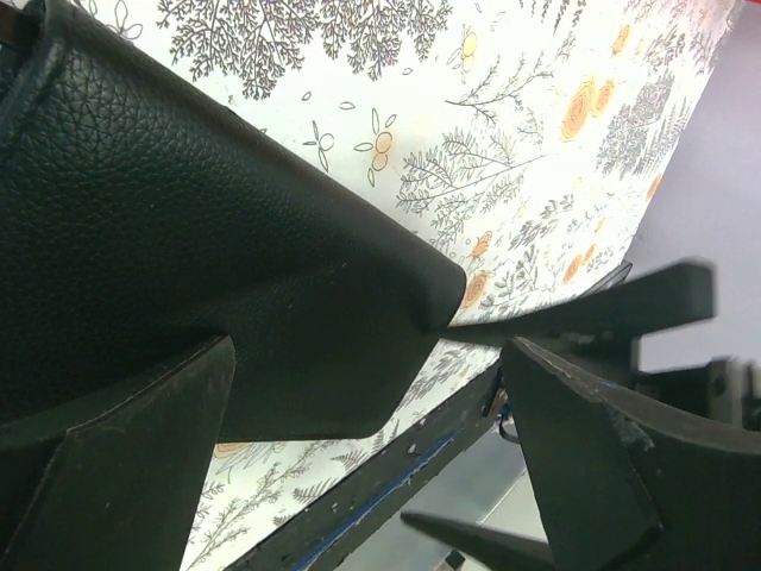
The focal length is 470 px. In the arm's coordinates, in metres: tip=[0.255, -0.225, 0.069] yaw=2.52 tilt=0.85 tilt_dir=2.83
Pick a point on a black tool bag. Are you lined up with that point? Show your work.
Black tool bag: at (162, 228)
Where the gripper would land, going straight down: (297, 300)
Gap right in the picture ~ -0.037 m
Gap up in the picture ~ 0.043 m
Picture right, in the arm's axes = (cos(yaw), sin(yaw)) = (cos(2.52), sin(2.52)) = (-0.813, 0.582)
Picture up, in the arm's axes = (-sin(yaw), cos(yaw)) = (-0.582, -0.813)
Move = gap right * picture right + gap up * picture up = -0.037 * (-0.813, 0.582) + 0.043 * (-0.582, -0.813) = (0.005, -0.056) m
Target = tip + move = (0.255, -0.225) + (0.005, -0.056) = (0.260, -0.281) m
Length of the move = sqrt(0.005**2 + (-0.056)**2) = 0.056 m
Lined up (within 0.02 m)? 0.056 >= 0.02, so no
